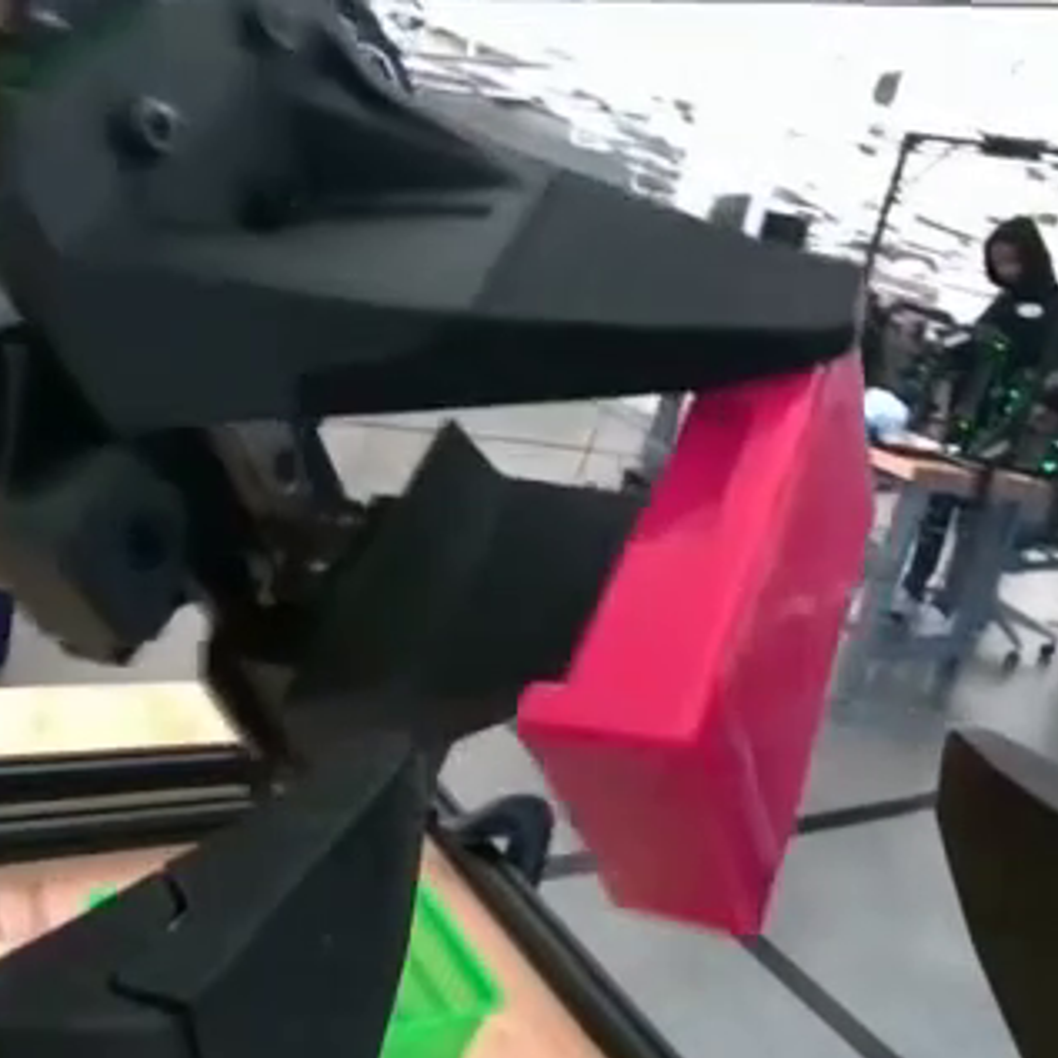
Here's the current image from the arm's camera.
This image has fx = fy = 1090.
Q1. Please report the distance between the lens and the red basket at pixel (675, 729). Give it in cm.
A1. 8.3 centimetres

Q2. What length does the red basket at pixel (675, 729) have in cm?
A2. 5.3 centimetres

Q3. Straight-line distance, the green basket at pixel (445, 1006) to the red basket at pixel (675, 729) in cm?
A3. 44.0 centimetres

